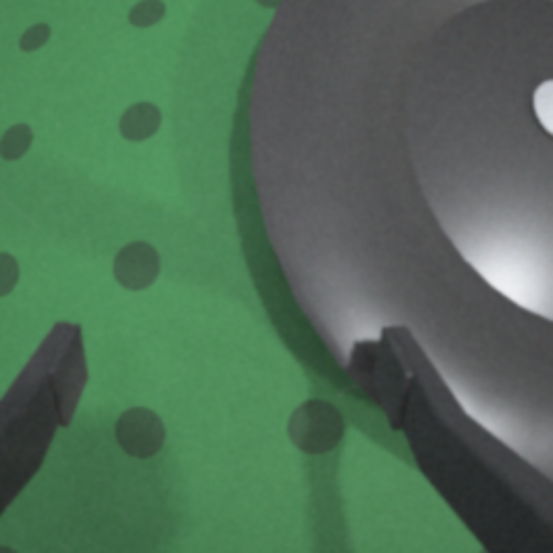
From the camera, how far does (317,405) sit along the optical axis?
0.126 metres

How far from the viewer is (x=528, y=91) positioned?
13.5cm

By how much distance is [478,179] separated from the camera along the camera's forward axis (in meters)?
0.131

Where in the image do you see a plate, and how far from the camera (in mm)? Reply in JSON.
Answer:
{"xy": [514, 227], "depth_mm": 127}

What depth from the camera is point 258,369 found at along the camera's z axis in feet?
0.424

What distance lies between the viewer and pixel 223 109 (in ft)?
0.478

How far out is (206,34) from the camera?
5.99 inches

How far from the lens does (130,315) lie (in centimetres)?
13.5

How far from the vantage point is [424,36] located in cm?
14.1

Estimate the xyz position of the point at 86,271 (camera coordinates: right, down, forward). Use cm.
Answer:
(-5.5, -0.1, 13.8)
